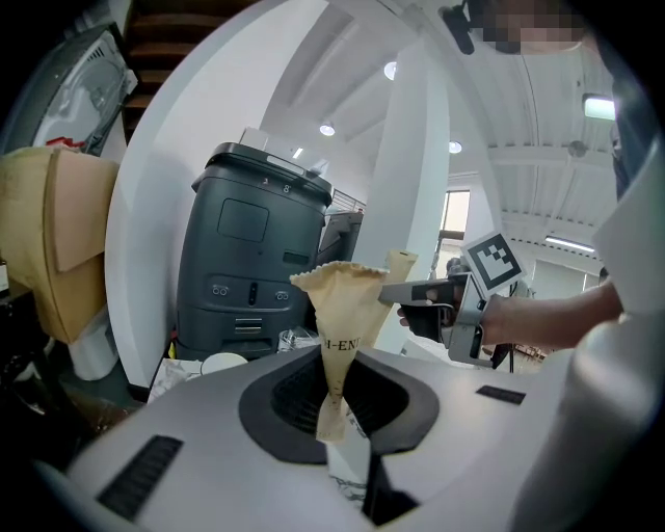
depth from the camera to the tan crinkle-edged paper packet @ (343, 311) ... 0.08m.
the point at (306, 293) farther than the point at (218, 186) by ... 0.29m.
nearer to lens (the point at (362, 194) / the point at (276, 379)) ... The point at (276, 379).
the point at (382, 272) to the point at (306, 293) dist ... 0.64m.
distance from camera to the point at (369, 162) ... 5.53m.
